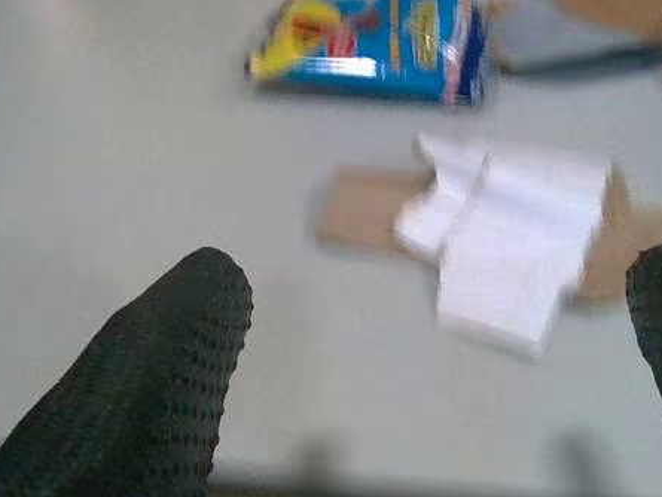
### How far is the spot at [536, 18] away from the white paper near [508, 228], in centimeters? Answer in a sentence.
The distance of the spot at [536, 18] from the white paper near [508, 228] is about 15.4 cm.

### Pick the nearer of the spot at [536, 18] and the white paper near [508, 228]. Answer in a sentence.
Of the white paper near [508, 228] and the spot at [536, 18], the one nearer the lens is the white paper near [508, 228].

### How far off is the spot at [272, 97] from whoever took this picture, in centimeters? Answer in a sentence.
The distance between the lens and the spot at [272, 97] is 37.7 cm.

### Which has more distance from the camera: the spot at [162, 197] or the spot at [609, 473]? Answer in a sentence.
Between the spot at [609, 473] and the spot at [162, 197], the one lying at greater depth is the spot at [162, 197].

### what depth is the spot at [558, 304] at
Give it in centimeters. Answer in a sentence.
Judging by eye, the spot at [558, 304] is 22.9 cm from the camera.

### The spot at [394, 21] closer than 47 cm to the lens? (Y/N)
Y

